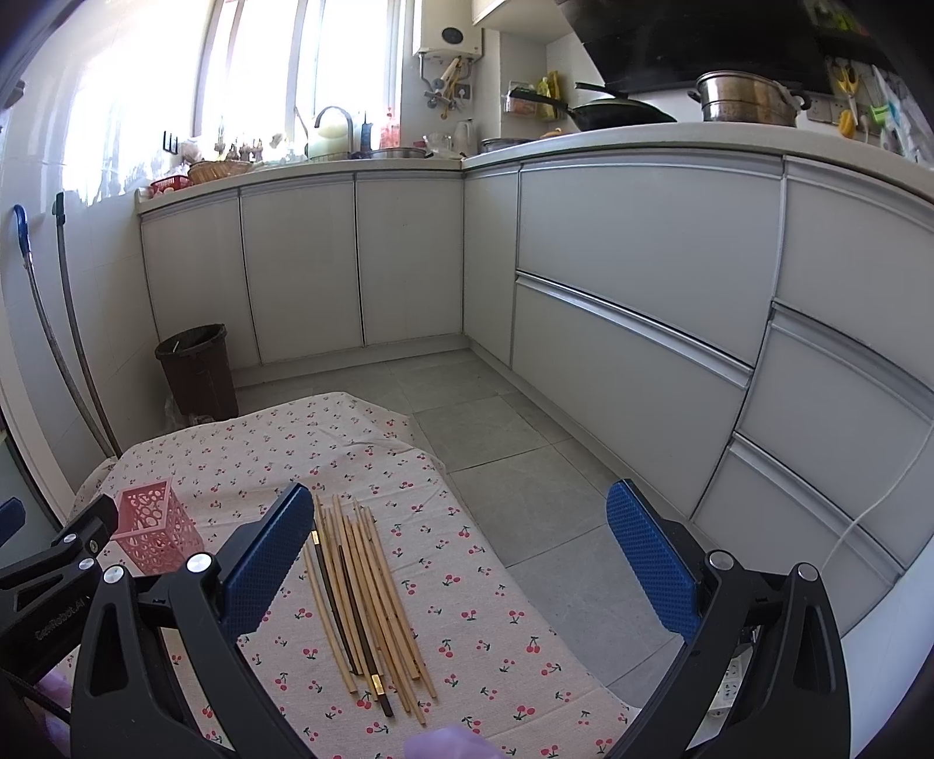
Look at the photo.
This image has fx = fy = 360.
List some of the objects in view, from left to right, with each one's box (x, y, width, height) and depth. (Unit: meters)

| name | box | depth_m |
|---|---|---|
| brown trash can | [155, 324, 84, 97] | 0.832 |
| wicker basket | [188, 160, 63, 24] | 0.866 |
| wooden chopstick | [316, 495, 48, 181] | 0.347 |
| wooden chopstick | [353, 499, 67, 181] | 0.259 |
| black frying pan | [509, 82, 167, 49] | 0.698 |

